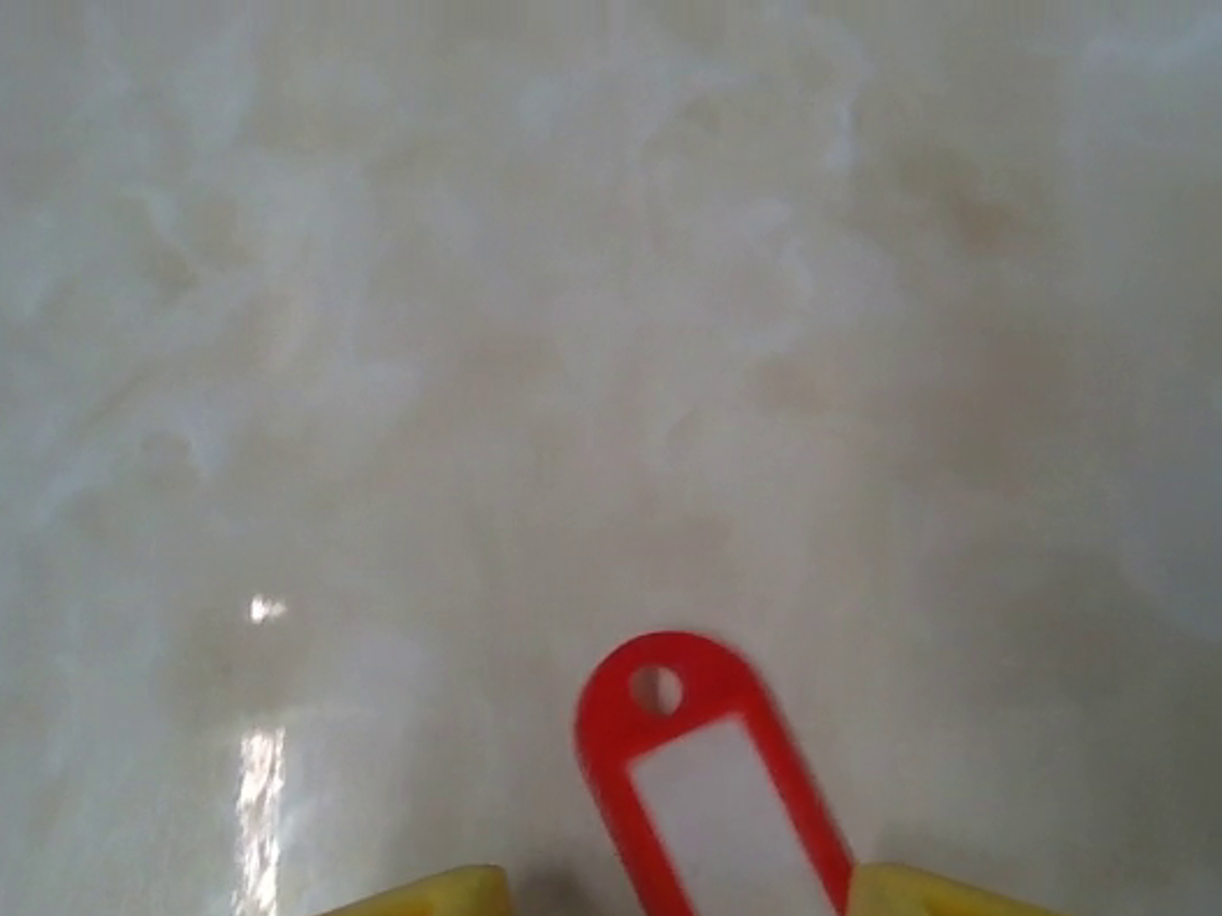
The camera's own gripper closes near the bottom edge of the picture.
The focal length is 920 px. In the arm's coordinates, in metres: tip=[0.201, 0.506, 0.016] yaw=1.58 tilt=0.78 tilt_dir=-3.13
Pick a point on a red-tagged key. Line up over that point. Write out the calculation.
Red-tagged key: at (717, 822)
Where the gripper would land: (681, 910)
Error right in the picture ≈ 0.004 m
Error up in the picture ≈ 0.009 m
Picture right, in the arm's axes = (cos(yaw), sin(yaw)) = (cos(1.58), sin(1.58)) = (-0.009, 1.000)
Picture up, in the arm's axes = (-sin(yaw), cos(yaw)) = (-1.000, -0.009)
Move = error right · picture right + error up · picture up = 0.004 · (-0.009, 1.000) + 0.009 · (-1.000, -0.009) = (-0.009, 0.004) m
New position = tip + move = (0.201, 0.506) + (-0.009, 0.004) = (0.192, 0.510) m
Distance to move = √((-0.009)² + 0.004²) = 0.010 m
Lined up before the move (within 0.02 m)? 0.010 < 0.02, so yes
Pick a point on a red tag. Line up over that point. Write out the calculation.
Red tag: at (631, 724)
Where the gripper would land: (681, 910)
Error right in the picture ≈ -0.006 m
Error up in the picture ≈ 0.020 m
Picture right, in the arm's axes = (cos(yaw), sin(yaw)) = (cos(1.58), sin(1.58)) = (-0.009, 1.000)
Picture up, in the arm's axes = (-sin(yaw), cos(yaw)) = (-1.000, -0.009)
Move = error right · picture right + error up · picture up = -0.006 · (-0.009, 1.000) + 0.020 · (-1.000, -0.009) = (-0.020, -0.006) m
New position = tip + move = (0.201, 0.506) + (-0.020, -0.006) = (0.181, 0.500) m
Distance to move = √((-0.020)² + (-0.006)²) = 0.021 m
Lined up before the move (within 0.02 m)? 0.021 ≥ 0.02, so no
